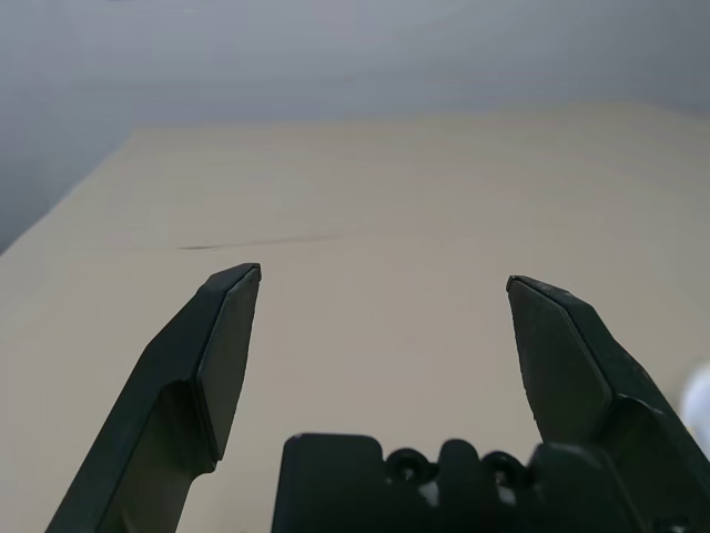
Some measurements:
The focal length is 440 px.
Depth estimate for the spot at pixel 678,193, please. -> roughly 486 millimetres
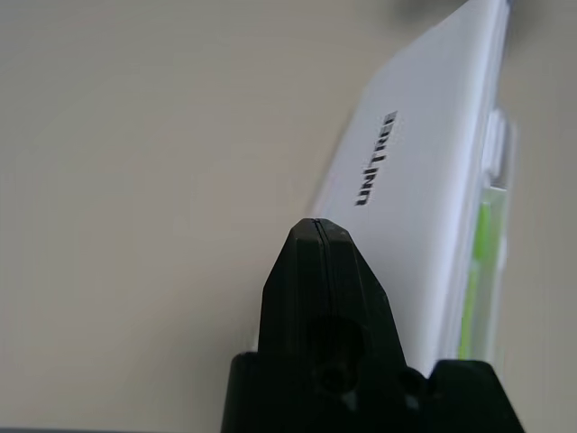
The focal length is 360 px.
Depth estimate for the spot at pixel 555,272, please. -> roughly 169 millimetres
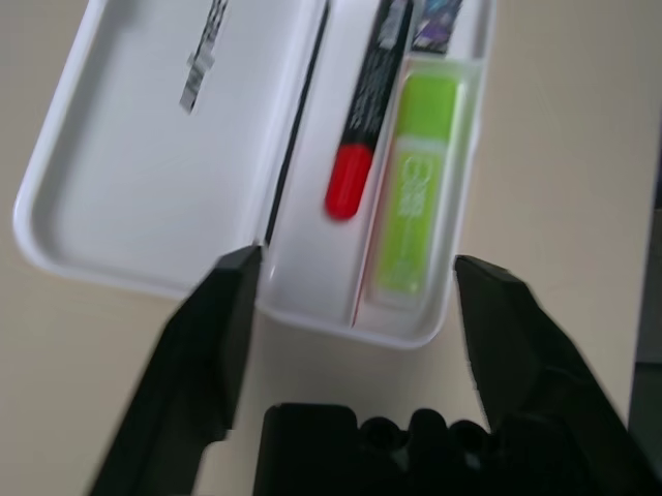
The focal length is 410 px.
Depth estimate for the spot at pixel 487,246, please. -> roughly 186 millimetres
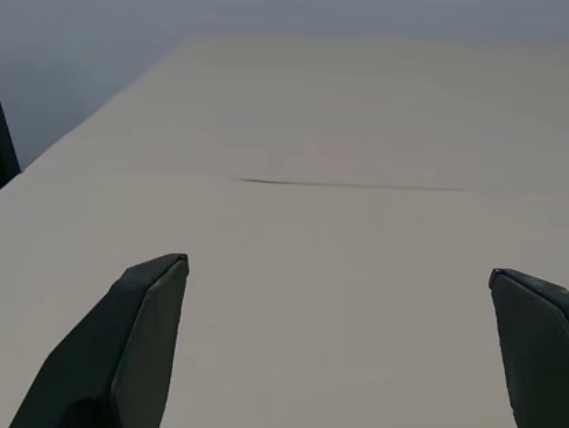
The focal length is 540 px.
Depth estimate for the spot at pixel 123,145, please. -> roughly 504 millimetres
